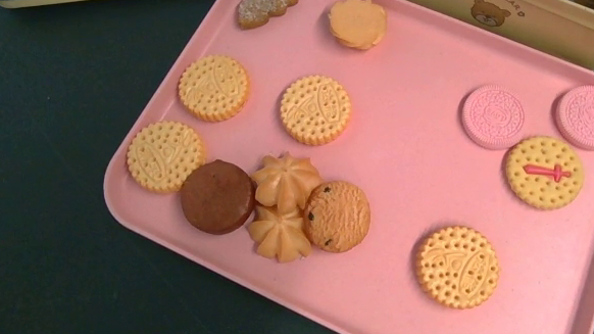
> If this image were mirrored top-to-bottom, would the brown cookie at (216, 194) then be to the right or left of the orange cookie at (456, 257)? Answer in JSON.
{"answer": "left"}
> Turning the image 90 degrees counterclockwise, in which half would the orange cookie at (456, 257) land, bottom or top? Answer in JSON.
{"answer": "top"}
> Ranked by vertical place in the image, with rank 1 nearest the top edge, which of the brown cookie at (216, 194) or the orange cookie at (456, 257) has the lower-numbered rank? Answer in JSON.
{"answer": "the brown cookie"}
